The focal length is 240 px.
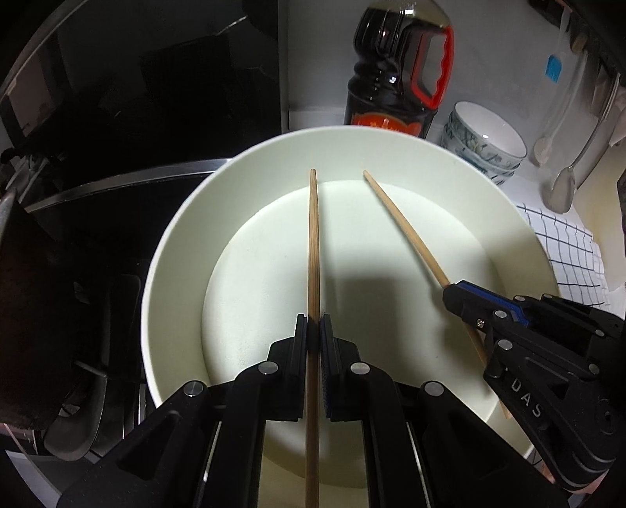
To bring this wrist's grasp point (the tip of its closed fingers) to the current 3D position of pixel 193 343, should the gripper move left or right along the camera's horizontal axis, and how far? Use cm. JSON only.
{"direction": "left", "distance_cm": 7.8}

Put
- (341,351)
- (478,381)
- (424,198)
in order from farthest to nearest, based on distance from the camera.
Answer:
1. (424,198)
2. (478,381)
3. (341,351)

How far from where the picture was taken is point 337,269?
180 millimetres

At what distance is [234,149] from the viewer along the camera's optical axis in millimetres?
252

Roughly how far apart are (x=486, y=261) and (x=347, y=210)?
0.485ft

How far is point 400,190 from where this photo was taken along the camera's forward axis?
0.731ft

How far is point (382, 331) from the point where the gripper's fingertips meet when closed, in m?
0.058

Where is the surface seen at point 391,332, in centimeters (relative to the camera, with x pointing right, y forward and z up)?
(5.6, 15.9, -5.0)

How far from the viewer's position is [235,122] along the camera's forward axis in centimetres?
22.2

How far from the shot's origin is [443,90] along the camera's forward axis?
16.1 cm

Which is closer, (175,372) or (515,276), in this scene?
(175,372)

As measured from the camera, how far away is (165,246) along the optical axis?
120 millimetres

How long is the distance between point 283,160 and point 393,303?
0.142 meters

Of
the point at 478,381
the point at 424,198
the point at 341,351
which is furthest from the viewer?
the point at 424,198

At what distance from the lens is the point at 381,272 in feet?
0.591

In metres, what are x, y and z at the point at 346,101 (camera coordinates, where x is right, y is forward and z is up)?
(0.045, 0.275, 0.220)

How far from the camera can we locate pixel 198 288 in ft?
0.509

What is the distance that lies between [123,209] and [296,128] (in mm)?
260

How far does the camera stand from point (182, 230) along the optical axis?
13.3cm

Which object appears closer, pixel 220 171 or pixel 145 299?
pixel 145 299

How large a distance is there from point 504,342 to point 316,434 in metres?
0.097

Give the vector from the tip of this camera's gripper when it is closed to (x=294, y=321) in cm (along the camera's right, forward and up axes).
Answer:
(-1.2, 3.0, -0.6)

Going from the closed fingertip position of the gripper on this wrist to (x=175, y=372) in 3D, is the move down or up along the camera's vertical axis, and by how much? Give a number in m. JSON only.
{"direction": "down", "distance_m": 0.025}

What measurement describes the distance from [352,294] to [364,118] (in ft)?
0.564

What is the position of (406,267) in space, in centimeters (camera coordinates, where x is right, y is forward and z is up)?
(7.5, 18.4, -0.4)

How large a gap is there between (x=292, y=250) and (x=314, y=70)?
0.243m

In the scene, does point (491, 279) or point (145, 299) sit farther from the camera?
point (491, 279)
